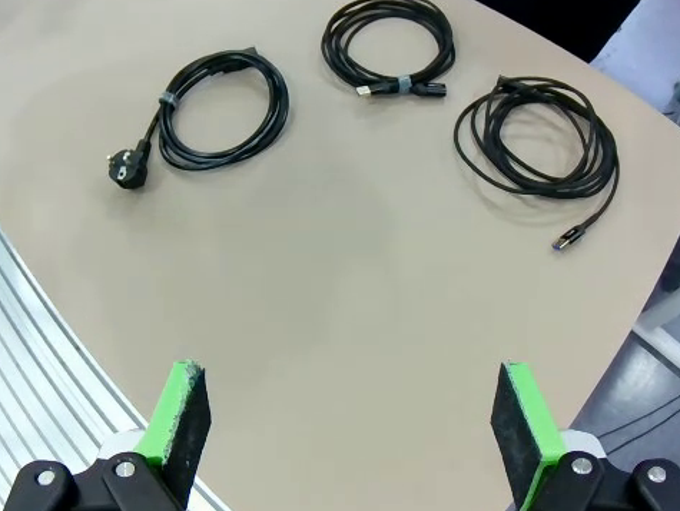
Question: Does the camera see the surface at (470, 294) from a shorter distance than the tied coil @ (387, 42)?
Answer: yes

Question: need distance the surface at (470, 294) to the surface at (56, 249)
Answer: 42 centimetres

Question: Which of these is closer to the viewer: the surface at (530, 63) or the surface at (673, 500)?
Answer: the surface at (673, 500)

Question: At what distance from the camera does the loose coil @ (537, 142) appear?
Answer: 50 centimetres

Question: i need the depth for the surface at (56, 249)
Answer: 50 centimetres

